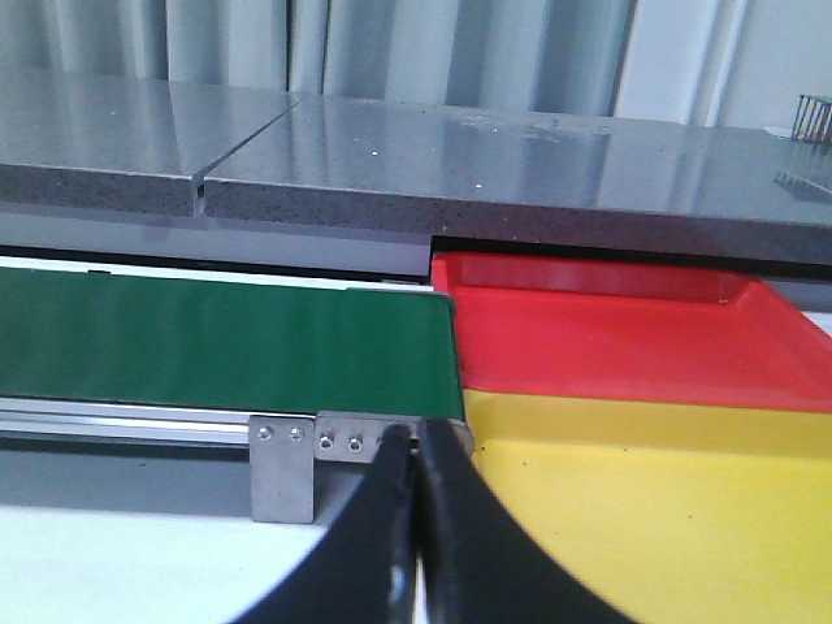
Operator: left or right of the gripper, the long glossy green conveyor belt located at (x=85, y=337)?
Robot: The lateral correction needed for the long glossy green conveyor belt located at (x=85, y=337) is to the left.
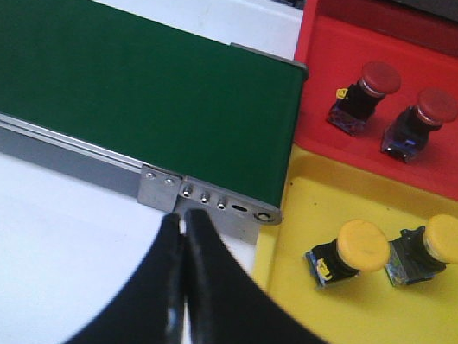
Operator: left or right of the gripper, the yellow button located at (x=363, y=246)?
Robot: The lateral correction needed for the yellow button located at (x=363, y=246) is to the right.
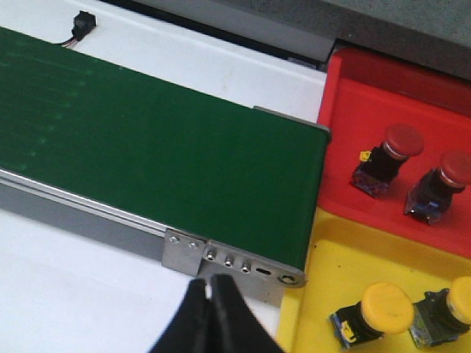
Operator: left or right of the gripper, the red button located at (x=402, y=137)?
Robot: The lateral correction needed for the red button located at (x=402, y=137) is to the right.
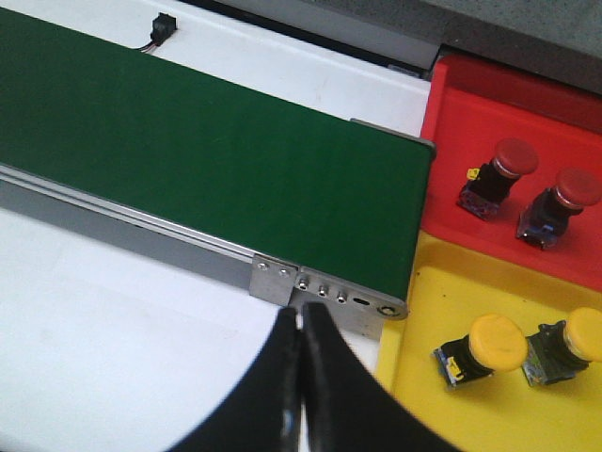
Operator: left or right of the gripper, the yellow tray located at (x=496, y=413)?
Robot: The lateral correction needed for the yellow tray located at (x=496, y=413) is to the right.
